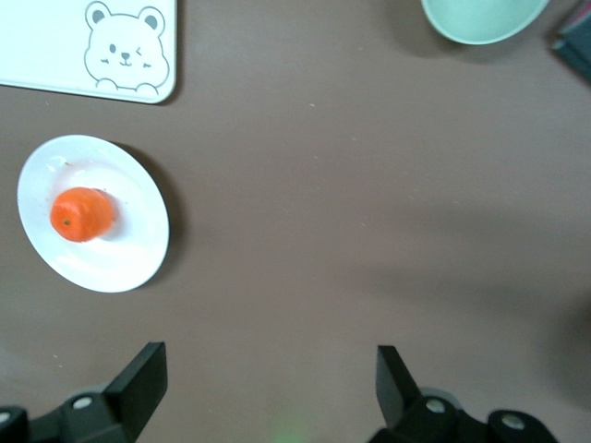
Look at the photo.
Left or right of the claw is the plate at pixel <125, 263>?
Going by the photo, left.
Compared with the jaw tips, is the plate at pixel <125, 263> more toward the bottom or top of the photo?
The plate at pixel <125, 263> is nearer the top of the photo than the jaw tips.
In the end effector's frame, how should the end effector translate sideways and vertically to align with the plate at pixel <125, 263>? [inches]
It's 9.5 inches left and 1.6 inches down.
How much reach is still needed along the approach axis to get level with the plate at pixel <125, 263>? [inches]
14.2 inches more.
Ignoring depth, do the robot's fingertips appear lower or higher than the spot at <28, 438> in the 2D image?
The robot's fingertips are higher in the 2D image.
